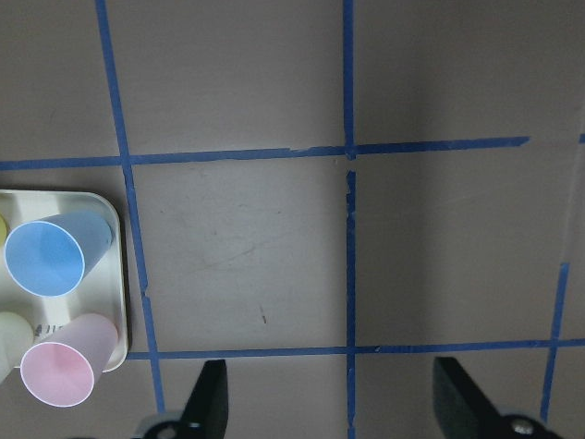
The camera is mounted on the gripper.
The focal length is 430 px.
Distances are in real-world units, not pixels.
Pixel (30, 41) and pixel (283, 348): distance? Round it. -> Roughly 17 inches in a straight line.
Say whether pixel (30, 41) sits closer to the lens than pixel (62, 410) does. Yes or no? -> Yes
For this image, is the camera closer to pixel (29, 120) or not, when compared with pixel (283, 348)? Yes or no? -> Yes
Could you tell me how far apart pixel (507, 323) and pixel (62, 410) really are? Round it. -> I get 22 inches.
